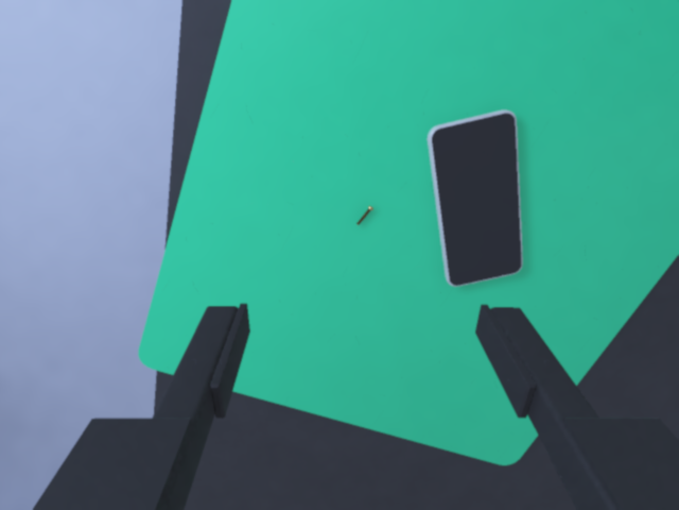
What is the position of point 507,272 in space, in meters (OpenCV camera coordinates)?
(0.154, 0.016, 0.368)

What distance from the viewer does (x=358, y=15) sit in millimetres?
290

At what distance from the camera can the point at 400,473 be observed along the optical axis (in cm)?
47.8

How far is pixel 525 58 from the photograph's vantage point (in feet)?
1.005

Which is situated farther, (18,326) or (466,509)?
(18,326)

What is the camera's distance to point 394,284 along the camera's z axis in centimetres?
37.6

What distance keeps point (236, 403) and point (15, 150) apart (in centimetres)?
88.7

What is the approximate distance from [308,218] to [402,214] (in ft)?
0.269

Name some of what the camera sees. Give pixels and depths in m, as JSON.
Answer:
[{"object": "phone", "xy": [477, 197], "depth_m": 0.338}, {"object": "bolt", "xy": [365, 215], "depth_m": 0.345}]

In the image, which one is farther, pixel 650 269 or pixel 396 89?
pixel 650 269

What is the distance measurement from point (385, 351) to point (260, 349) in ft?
0.410

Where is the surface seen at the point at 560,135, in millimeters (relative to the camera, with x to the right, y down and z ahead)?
(182, -98, 330)

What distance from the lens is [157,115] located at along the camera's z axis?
89.9 cm

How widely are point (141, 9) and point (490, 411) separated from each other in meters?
0.960

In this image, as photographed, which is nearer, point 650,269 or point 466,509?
point 650,269

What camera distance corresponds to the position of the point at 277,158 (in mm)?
326

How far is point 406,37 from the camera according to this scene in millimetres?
297

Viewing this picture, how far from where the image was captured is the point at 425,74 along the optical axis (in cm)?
30.7
